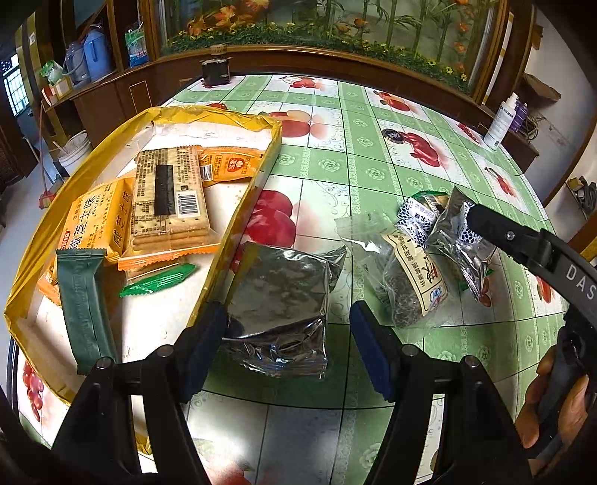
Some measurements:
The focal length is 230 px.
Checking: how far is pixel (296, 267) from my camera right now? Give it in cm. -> The camera is 14 cm from pixel (296, 267).
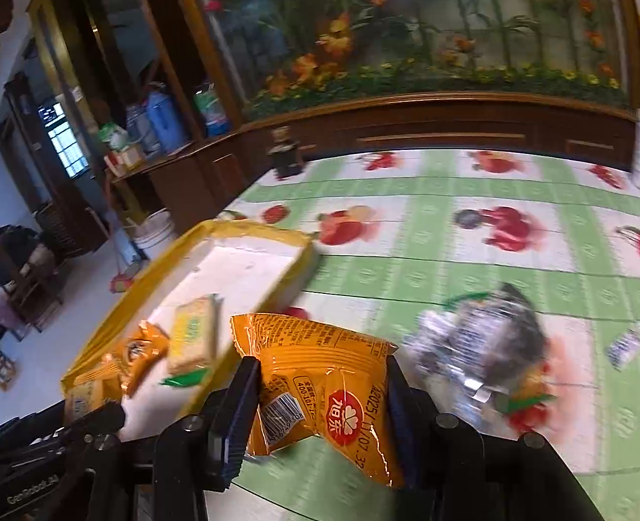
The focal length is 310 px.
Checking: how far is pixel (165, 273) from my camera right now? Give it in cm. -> The camera is 36 cm from pixel (165, 273).
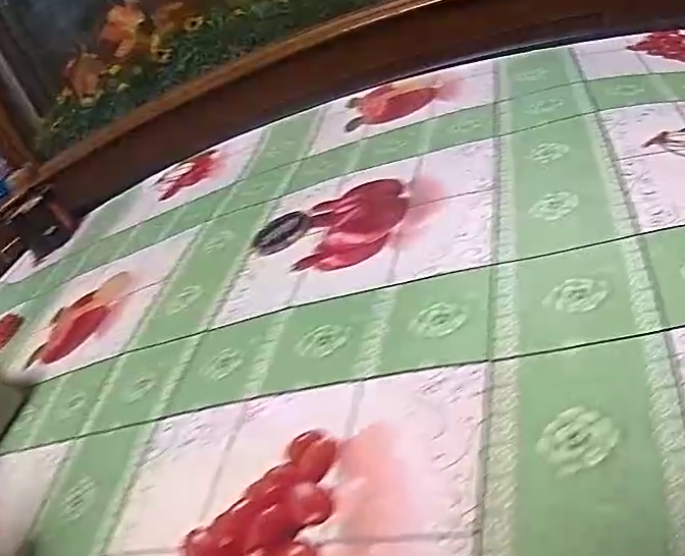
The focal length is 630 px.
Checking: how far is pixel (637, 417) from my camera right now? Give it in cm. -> The camera is 16 cm from pixel (637, 417).
